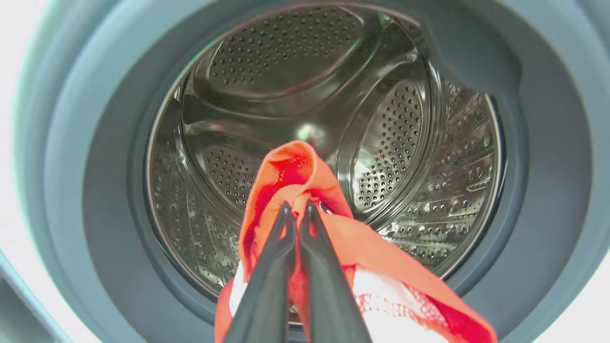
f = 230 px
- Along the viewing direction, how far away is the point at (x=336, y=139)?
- Approximately 423 millimetres.
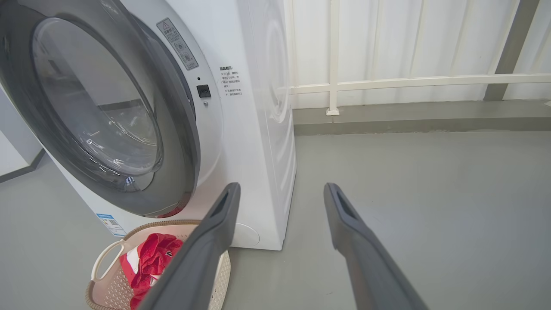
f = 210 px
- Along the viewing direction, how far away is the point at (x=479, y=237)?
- Approximately 520 millimetres.
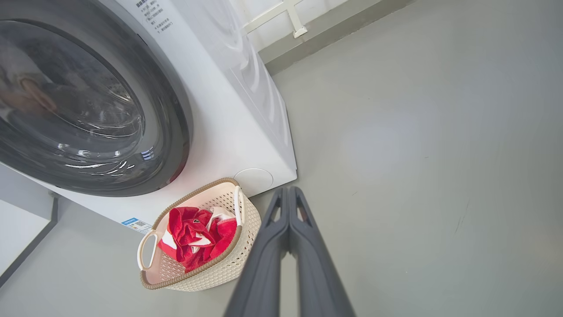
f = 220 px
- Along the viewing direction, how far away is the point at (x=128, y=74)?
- Approximately 321 millimetres.
